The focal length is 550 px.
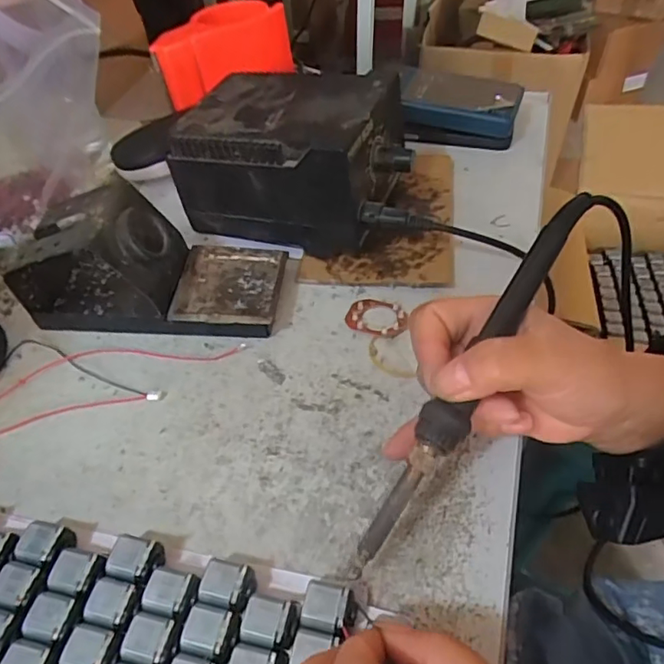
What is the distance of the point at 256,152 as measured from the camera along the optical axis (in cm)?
36.1

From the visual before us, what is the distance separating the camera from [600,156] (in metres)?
0.645

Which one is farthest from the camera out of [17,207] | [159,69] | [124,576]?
[159,69]

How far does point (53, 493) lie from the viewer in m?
0.296

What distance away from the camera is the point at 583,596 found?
0.371 m

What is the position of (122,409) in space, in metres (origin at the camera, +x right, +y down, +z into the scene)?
(-0.124, 0.046, 0.328)

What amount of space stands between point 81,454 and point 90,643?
108 millimetres

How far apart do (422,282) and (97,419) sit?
0.732 ft

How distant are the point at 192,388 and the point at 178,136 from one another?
0.177 metres

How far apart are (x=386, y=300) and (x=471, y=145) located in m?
0.204

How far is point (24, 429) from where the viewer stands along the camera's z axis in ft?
1.060

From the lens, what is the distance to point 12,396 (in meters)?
0.340

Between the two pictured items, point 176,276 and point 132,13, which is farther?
point 132,13

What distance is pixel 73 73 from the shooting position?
33.9cm

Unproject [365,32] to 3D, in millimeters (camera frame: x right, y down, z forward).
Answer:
(88, -786, 1452)

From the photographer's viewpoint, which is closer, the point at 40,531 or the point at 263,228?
the point at 40,531

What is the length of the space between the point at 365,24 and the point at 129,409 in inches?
54.05

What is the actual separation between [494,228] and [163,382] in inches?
10.44

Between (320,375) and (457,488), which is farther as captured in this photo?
(320,375)

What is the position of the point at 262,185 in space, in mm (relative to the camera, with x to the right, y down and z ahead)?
(-47, -99, 374)

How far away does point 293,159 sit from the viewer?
359 mm

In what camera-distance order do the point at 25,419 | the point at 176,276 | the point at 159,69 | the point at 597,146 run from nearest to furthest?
the point at 25,419 < the point at 176,276 < the point at 159,69 < the point at 597,146

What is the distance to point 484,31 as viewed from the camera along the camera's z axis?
132.0 centimetres
